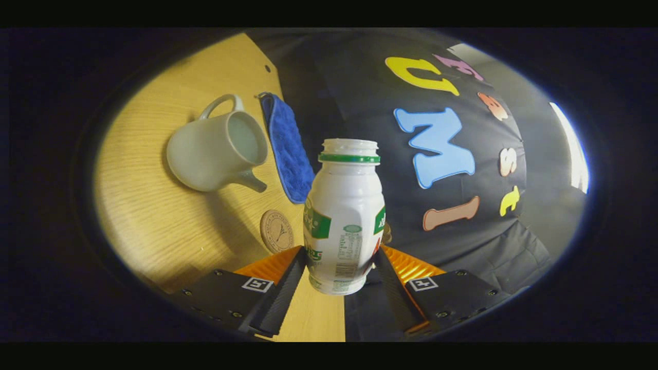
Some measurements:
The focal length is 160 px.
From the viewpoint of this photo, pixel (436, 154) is 0.434 m away.
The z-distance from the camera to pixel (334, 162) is 0.095 m.
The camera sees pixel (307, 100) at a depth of 0.415 m.
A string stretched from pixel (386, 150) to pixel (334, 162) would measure 0.429 m.
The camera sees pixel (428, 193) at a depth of 0.493 m.
